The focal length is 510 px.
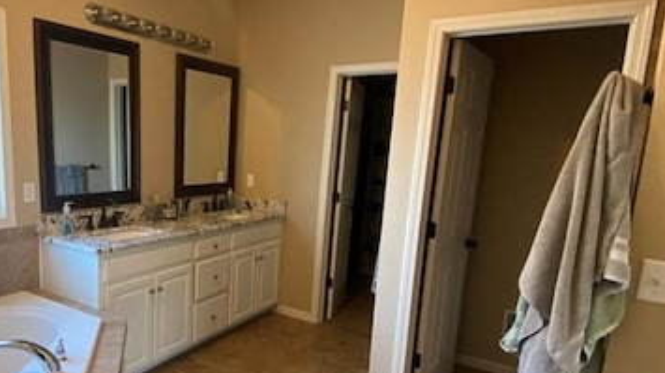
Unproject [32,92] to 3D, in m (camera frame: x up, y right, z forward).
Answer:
(0.52, -1.63, 2.55)

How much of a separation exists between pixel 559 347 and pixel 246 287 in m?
2.55

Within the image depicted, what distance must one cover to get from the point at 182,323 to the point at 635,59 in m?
2.65

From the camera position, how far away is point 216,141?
158 inches

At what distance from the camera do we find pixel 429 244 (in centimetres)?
270

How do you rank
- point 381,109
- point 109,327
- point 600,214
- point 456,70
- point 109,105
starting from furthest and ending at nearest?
point 381,109, point 109,105, point 456,70, point 109,327, point 600,214

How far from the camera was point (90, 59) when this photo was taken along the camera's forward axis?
290 centimetres

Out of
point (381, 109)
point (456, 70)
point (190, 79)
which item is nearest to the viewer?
point (456, 70)

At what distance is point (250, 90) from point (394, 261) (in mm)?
2185

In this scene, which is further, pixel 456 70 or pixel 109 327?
pixel 456 70

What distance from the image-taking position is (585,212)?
1.61 metres

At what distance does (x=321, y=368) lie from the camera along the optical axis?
3.26m

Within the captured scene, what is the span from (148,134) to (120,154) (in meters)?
0.28

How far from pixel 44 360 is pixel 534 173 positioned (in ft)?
9.44

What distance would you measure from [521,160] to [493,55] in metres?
0.65

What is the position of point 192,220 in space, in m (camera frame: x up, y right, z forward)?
(-0.25, -1.02, 3.53)

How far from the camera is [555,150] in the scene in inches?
130

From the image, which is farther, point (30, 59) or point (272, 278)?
point (272, 278)

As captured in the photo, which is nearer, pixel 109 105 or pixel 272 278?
pixel 109 105

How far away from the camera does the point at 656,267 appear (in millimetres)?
1581

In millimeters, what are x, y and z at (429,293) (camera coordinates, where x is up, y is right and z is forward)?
(-567, 480, 2754)

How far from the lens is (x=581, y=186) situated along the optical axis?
1.62 m

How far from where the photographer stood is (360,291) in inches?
203
